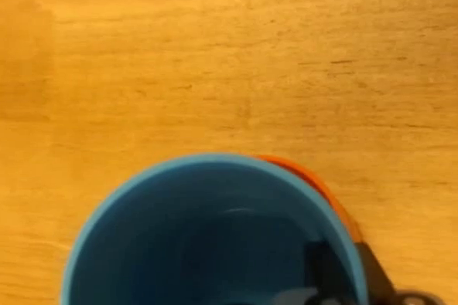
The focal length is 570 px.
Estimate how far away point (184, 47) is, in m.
0.339
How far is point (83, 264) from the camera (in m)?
0.153
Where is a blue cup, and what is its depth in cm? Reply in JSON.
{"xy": [189, 249], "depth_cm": 20.7}
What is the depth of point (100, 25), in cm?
36.4
